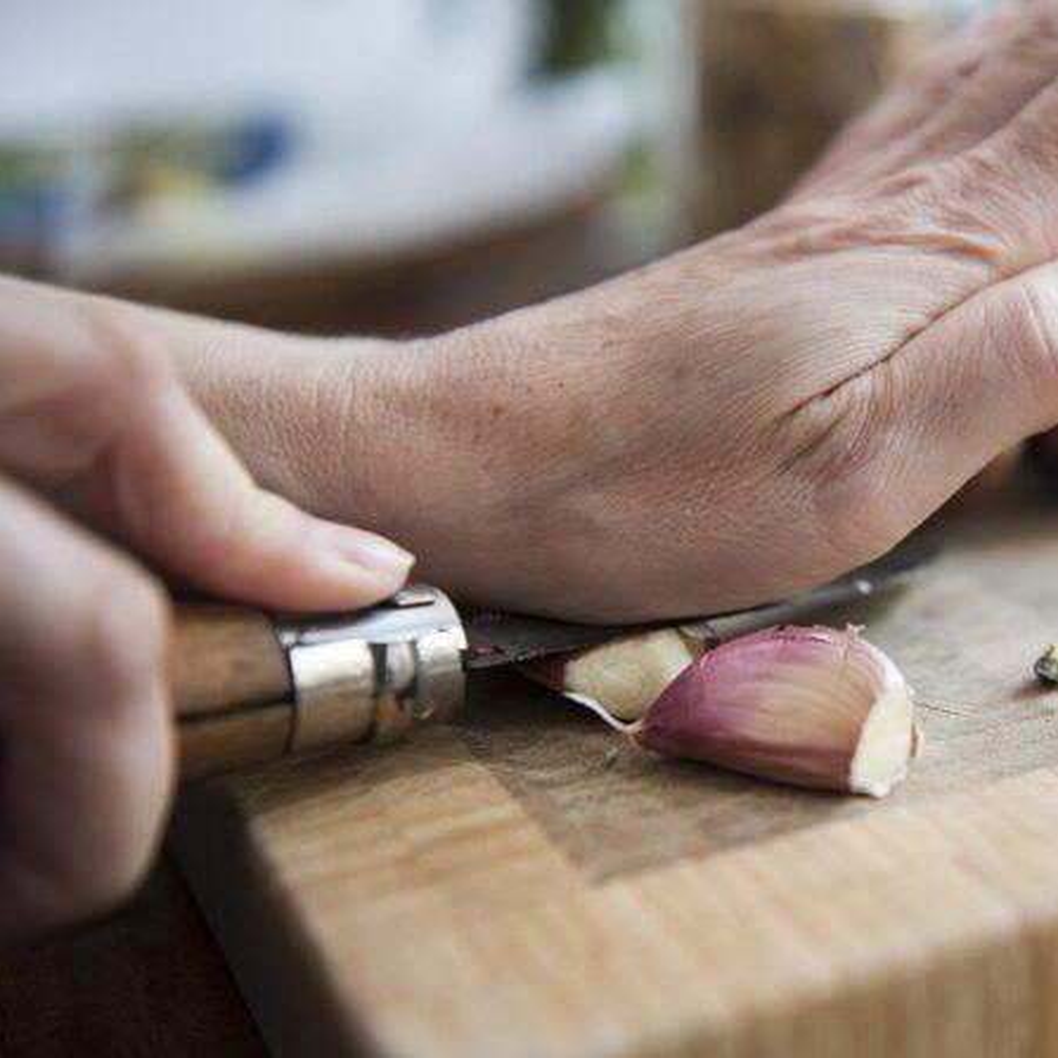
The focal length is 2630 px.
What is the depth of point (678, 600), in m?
0.32
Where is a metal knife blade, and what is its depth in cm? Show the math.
Position in the image: (725, 626)
Edges: (465, 649), (933, 555)
Size in pixels = √((933 - 465)² + (649 - 555)²) = 477 px
True size ≈ 5.8 cm
Distance = focal length · true size / size in pixels = 2630 · 5.8 / 477 = 32.0 cm
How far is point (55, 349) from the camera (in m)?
0.26
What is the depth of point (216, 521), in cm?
27.6
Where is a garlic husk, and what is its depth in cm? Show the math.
Position in the image: (791, 711)
Edges: (654, 704), (912, 718)
Size in pixels = √((912 - 654)² + (718 - 704)²) = 258 px
True size ≈ 2.9 cm
Distance = focal length · true size / size in pixels = 2630 · 2.9 / 258 = 29.6 cm
